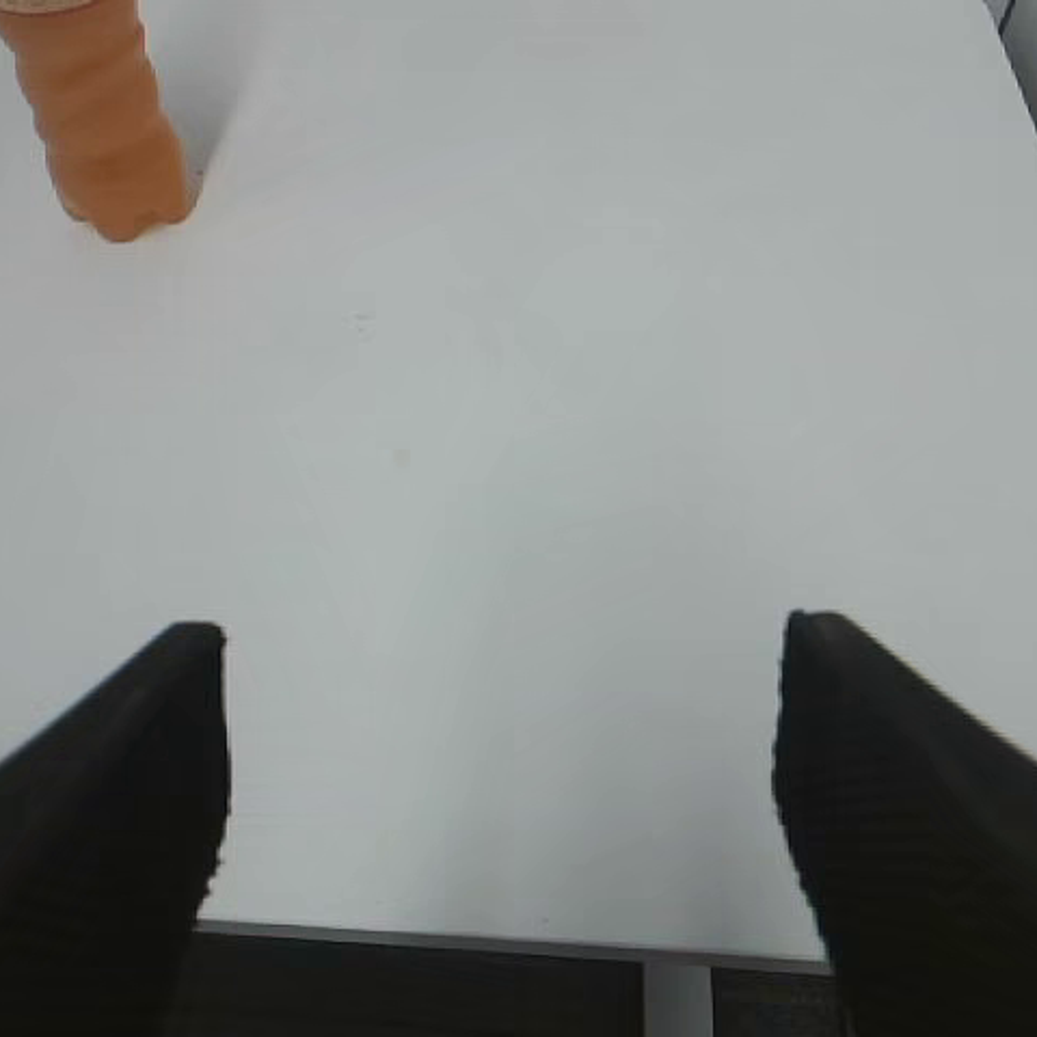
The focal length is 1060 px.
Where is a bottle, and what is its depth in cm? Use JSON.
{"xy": [85, 70], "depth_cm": 43.0}
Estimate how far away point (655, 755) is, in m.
0.36
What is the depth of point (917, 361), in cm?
47.2
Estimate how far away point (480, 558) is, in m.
0.41
